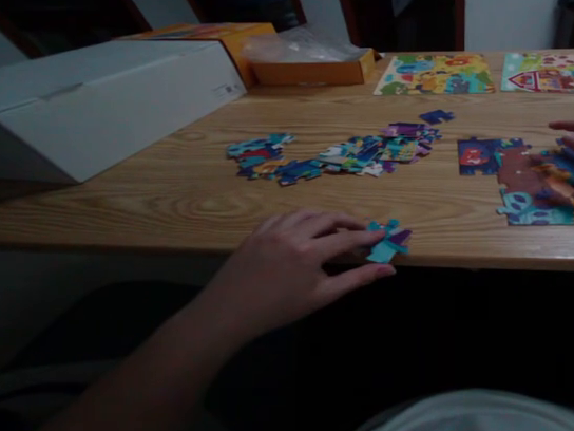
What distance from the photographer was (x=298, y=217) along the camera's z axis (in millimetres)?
318

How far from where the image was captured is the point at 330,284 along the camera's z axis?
28.7 centimetres

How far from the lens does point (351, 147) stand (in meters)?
0.446

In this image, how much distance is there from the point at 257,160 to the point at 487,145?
0.999 ft

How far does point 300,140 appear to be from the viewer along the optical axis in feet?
1.657

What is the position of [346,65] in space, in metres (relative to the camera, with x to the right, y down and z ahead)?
(0.090, -0.378, 0.611)

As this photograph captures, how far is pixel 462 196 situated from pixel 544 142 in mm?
167

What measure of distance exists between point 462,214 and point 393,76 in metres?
0.499

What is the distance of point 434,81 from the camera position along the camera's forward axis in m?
0.566

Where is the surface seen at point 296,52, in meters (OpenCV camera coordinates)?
(-0.002, -0.373, 0.578)

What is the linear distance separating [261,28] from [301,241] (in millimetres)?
675

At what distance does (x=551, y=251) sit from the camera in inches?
9.71

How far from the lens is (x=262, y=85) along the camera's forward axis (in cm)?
74.5

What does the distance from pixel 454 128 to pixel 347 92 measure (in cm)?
26.6

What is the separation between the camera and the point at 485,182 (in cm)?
33.1

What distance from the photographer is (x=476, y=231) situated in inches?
11.39

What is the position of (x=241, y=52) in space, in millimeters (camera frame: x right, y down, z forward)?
(-101, -417, 678)
